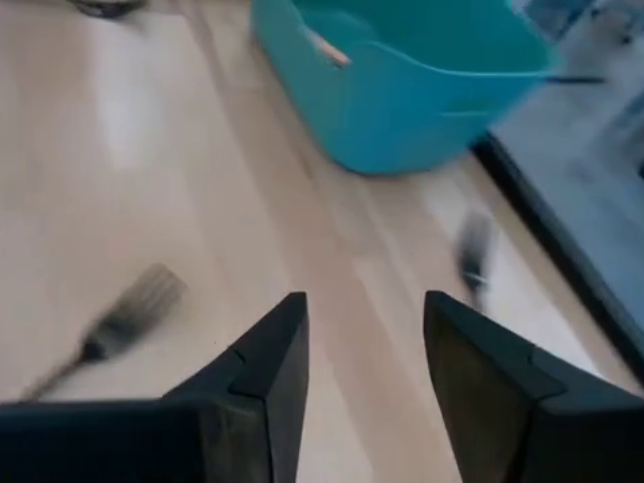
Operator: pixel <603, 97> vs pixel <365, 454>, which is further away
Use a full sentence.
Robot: Comparing pixel <365, 454> and pixel <603, 97>, the more distant object is pixel <603, 97>.
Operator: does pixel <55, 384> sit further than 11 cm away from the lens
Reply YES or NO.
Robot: YES
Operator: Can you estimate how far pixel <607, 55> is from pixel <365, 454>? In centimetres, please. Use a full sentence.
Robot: From pixel <365, 454> to pixel <607, 55> it is 406.8 cm.
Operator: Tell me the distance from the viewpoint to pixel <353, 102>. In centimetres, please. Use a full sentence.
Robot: From the lens, pixel <353, 102> is about 30.6 cm away.
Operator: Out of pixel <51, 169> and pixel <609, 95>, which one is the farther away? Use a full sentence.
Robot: Between pixel <609, 95> and pixel <51, 169>, the one that lies farther from the camera is pixel <609, 95>.
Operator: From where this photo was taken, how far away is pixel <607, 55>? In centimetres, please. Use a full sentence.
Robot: Pixel <607, 55> has a depth from the camera of 333.1 cm.
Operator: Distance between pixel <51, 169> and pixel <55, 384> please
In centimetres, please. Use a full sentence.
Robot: Taking depth into account, pixel <51, 169> and pixel <55, 384> are 13.8 cm apart.
